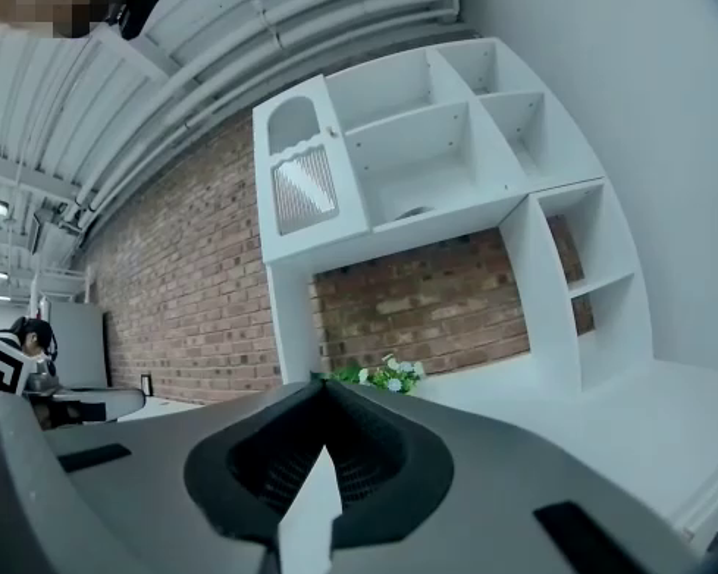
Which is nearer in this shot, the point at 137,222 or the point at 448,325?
the point at 448,325

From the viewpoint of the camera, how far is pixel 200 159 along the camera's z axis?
114.2 cm

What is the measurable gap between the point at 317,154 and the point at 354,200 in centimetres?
20.2

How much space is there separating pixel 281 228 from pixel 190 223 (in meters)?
0.979

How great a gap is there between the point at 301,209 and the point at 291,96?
1.590ft

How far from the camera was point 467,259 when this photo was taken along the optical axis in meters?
0.767

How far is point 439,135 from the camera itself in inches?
25.28

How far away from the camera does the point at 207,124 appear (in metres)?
1.151

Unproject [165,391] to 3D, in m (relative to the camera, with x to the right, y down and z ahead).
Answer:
(-1.180, 0.676, 1.010)

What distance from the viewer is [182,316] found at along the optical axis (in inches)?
40.38

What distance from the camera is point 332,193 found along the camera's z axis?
0.550 metres

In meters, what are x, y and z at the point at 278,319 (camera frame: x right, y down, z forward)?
(-0.212, 0.087, 0.559)

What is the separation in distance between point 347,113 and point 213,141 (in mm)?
1037

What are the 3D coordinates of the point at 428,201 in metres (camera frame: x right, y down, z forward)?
(0.248, -0.297, 0.747)

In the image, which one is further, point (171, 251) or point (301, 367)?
point (171, 251)

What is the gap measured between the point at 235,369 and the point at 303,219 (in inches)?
31.48

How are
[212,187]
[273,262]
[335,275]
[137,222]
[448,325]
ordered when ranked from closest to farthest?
[273,262], [448,325], [335,275], [212,187], [137,222]

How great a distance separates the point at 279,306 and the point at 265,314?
388 mm

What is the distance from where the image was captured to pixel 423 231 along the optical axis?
599mm

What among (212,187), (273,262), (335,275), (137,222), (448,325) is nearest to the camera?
(273,262)

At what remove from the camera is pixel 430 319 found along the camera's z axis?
30.50 inches

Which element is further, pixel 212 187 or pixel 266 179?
pixel 212 187

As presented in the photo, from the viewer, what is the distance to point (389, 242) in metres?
0.639
